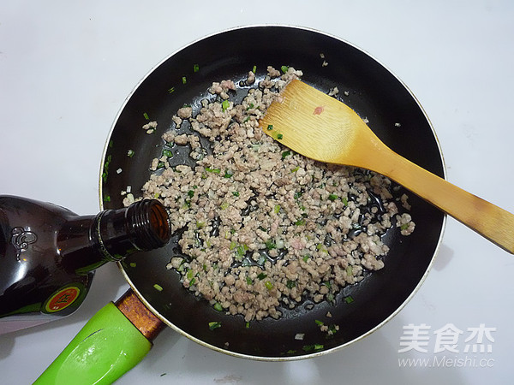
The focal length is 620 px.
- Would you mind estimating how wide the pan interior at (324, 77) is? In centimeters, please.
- around 27.6 centimeters
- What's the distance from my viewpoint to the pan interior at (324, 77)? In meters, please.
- around 0.542 meters
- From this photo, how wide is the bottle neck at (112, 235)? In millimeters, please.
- around 34 millimeters
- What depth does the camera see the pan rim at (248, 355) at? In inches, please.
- around 18.1 inches
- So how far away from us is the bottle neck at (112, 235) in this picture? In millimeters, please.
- around 399 millimeters
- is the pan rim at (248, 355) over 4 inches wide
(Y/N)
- Y
